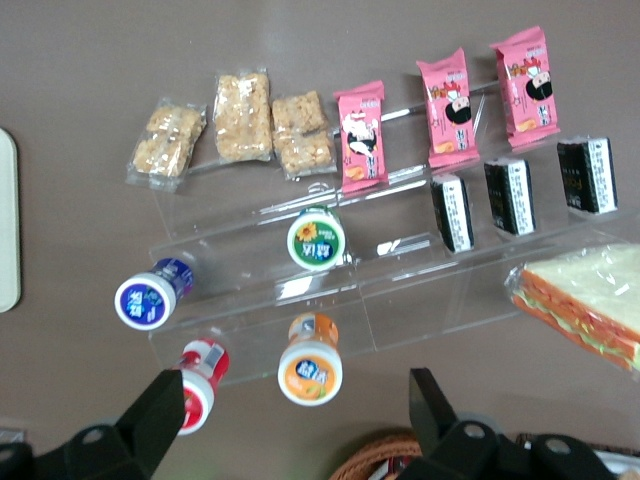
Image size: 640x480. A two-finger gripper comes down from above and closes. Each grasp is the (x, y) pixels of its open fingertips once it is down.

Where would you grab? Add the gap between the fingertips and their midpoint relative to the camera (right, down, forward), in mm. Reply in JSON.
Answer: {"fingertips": [[135, 138], [200, 157]], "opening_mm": 87, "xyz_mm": [-202, -119, 495]}

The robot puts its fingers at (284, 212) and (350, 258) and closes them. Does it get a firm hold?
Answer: Yes

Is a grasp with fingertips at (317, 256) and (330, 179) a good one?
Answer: No

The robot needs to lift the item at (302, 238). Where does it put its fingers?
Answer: [[280, 229], [353, 240]]

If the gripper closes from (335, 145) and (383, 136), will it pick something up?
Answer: Yes

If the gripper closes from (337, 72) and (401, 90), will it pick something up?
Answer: No

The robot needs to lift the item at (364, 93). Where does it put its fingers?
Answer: [[332, 145], [387, 139]]

